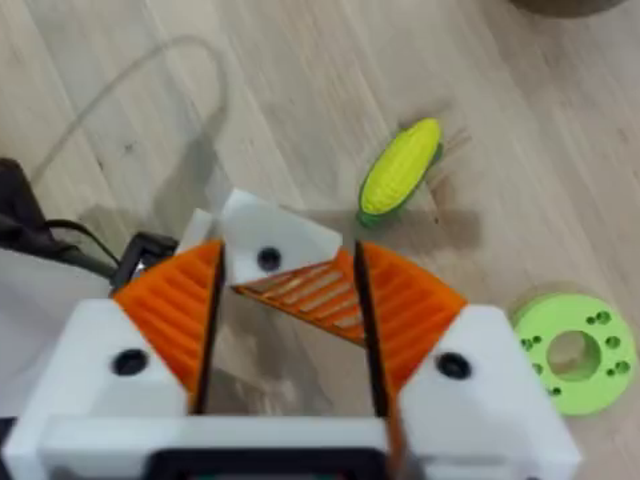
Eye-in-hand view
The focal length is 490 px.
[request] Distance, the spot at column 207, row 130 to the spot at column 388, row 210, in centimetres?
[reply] About 15.6 centimetres, straight-line.
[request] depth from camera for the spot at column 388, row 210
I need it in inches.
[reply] Roughly 14.0 inches.
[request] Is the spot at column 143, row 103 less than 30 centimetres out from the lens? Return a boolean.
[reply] False
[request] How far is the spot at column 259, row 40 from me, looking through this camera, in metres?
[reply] I'd say 0.381 metres.
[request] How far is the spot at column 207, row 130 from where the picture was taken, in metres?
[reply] It's roughly 0.383 metres from the lens.
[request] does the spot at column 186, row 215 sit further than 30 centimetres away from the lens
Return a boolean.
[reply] True
